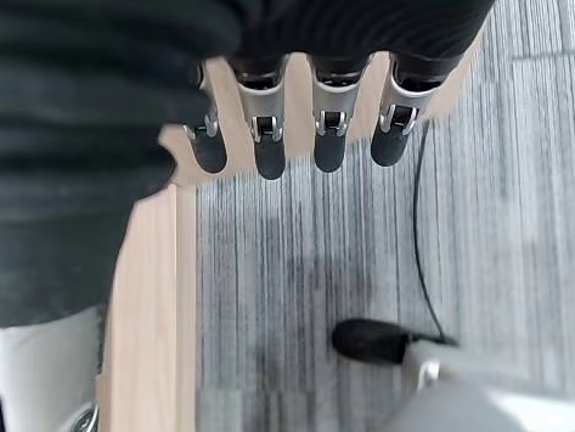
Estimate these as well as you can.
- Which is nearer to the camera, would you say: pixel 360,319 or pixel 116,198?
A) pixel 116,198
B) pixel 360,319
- A
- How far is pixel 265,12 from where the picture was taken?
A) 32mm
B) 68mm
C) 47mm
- B
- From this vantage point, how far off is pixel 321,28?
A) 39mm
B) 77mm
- B
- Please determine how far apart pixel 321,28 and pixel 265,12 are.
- 14mm
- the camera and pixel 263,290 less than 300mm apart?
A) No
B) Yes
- A
